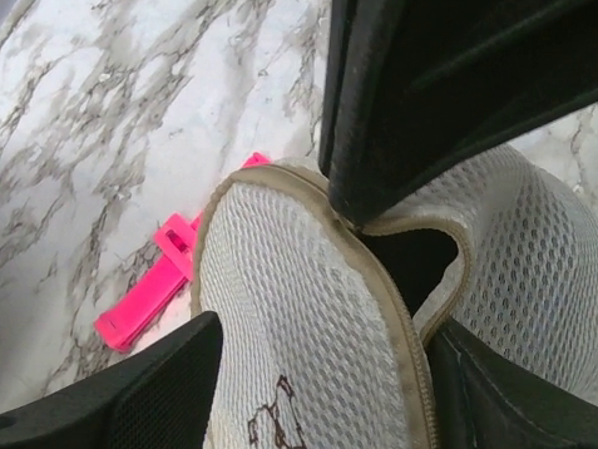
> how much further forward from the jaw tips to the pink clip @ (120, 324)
11.1 centimetres
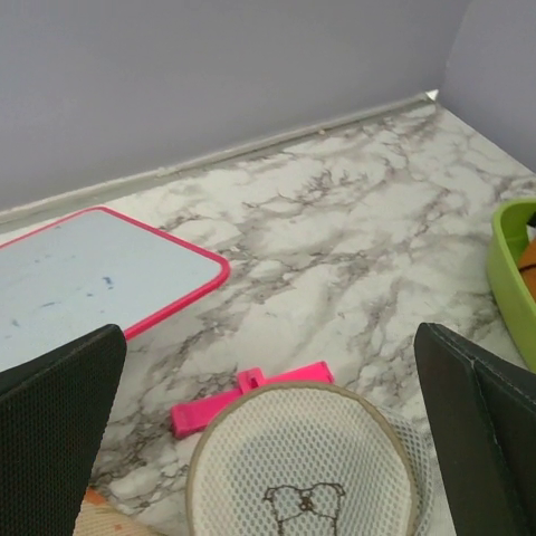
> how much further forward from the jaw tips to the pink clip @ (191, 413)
10.1 centimetres
